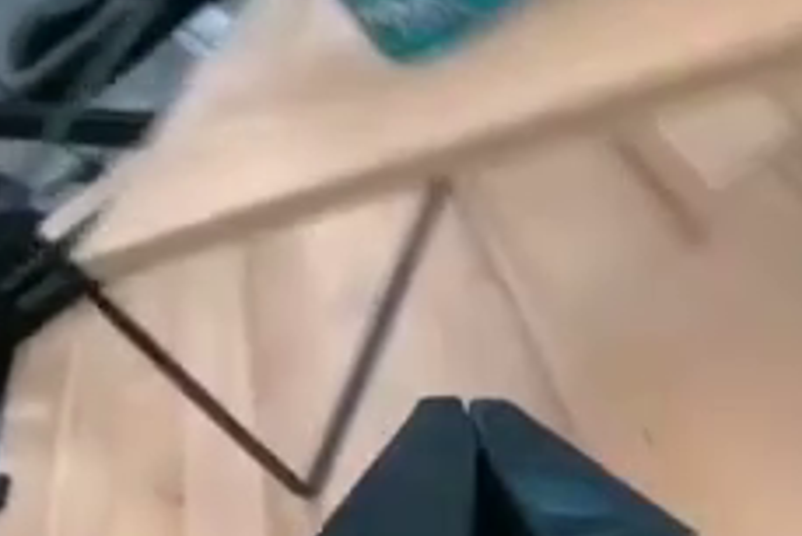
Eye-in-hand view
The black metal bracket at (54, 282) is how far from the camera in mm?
796 mm
